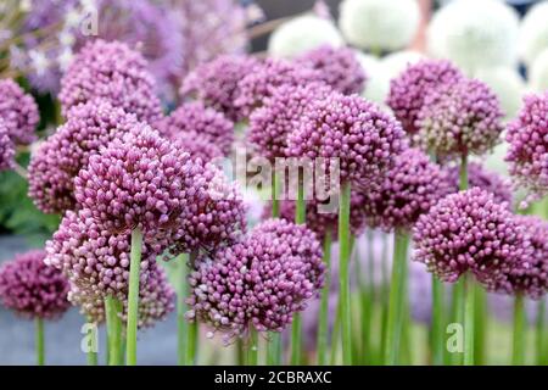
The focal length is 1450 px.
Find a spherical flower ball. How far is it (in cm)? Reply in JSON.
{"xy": [257, 280], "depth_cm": 60.1}
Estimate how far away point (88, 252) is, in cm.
59.1
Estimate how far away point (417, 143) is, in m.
0.722
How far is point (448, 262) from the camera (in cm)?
62.4
